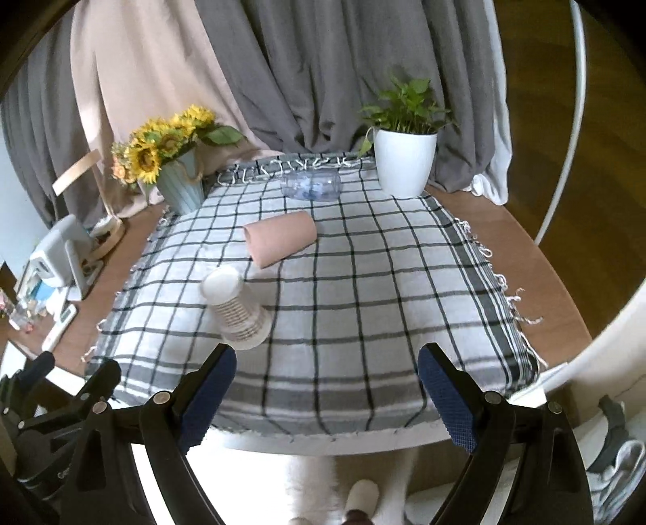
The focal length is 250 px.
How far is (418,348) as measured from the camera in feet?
0.920

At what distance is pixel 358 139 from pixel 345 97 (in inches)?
5.62

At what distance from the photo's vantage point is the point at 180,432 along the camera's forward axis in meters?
0.057

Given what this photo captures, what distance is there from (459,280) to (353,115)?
0.463 metres

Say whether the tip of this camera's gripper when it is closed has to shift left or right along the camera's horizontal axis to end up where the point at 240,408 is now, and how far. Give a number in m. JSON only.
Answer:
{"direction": "left", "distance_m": 0.101}

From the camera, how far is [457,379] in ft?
0.251

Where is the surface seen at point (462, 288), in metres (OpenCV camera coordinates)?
(0.204, 0.016, 0.335)

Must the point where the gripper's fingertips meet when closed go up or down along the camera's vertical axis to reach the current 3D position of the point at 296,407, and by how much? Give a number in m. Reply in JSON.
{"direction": "down", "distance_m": 0.107}

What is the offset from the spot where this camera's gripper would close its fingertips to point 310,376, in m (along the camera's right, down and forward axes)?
(-0.019, 0.078, 0.141)

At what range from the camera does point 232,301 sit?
9.99 inches

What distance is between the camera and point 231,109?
1.783 feet

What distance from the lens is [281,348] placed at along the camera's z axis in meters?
0.298

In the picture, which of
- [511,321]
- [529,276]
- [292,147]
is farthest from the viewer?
[292,147]

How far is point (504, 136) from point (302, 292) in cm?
58.0

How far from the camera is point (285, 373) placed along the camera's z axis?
10.81 inches

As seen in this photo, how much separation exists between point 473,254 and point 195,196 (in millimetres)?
654

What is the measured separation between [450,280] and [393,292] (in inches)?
3.83

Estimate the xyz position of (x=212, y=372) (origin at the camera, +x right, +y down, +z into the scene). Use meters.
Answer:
(-0.044, 0.037, 0.084)

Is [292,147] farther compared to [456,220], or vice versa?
[292,147]

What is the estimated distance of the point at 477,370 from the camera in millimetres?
248

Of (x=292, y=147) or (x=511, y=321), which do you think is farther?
(x=292, y=147)

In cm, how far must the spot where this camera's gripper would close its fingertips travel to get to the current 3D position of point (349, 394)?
15.6

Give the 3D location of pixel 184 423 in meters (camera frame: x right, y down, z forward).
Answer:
(-0.045, 0.047, 0.059)

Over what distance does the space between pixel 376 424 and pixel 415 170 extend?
46.7cm

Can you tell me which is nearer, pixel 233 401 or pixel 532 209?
pixel 233 401

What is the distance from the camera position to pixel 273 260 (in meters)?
0.382

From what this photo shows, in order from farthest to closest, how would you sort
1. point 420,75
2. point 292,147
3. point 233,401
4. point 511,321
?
1. point 292,147
2. point 420,75
3. point 511,321
4. point 233,401
